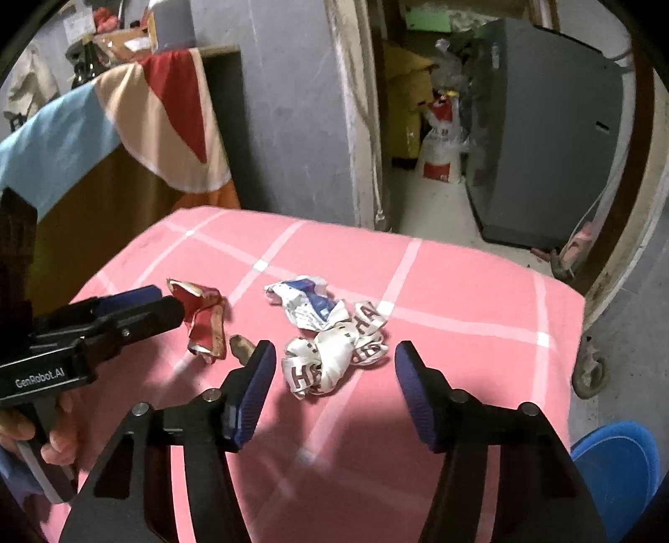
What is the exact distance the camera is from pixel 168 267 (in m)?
0.209

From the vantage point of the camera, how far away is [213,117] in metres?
0.349

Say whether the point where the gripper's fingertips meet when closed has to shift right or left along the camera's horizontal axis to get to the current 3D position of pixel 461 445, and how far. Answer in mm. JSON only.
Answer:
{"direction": "right", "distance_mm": 34}

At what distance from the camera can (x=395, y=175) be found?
131.3 cm

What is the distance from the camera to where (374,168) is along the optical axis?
499mm

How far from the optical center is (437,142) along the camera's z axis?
1103 mm

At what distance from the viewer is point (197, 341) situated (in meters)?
0.144

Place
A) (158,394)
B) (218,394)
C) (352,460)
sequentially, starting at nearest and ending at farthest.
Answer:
(218,394) < (352,460) < (158,394)

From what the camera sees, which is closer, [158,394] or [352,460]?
[352,460]

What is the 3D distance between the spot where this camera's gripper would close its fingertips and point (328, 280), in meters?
0.068

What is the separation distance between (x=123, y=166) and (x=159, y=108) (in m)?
0.102

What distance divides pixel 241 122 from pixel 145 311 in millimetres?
538

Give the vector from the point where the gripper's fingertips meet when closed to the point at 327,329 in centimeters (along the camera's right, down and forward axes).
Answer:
(-0.3, -1.0, 0.4)

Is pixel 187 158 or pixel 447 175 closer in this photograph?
pixel 187 158

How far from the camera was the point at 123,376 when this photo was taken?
0.141 m

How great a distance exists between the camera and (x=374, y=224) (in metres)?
0.599

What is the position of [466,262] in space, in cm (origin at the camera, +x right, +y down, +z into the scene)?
(10.1, -1.2, 17.6)

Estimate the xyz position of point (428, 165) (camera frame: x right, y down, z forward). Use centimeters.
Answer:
(52.0, -60.7, 121.5)

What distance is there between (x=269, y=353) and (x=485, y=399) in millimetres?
109

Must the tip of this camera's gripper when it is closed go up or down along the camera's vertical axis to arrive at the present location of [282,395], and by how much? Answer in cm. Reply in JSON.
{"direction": "down", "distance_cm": 3.0}

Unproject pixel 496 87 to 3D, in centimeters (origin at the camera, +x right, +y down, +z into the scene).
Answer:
(52.4, -60.8, 51.6)

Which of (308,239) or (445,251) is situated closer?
(445,251)

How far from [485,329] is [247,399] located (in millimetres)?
132

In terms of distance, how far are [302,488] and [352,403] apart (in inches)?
2.15

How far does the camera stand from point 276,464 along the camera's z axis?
0.105 meters

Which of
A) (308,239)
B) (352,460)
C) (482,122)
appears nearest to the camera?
(352,460)

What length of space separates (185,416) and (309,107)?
52.1 centimetres
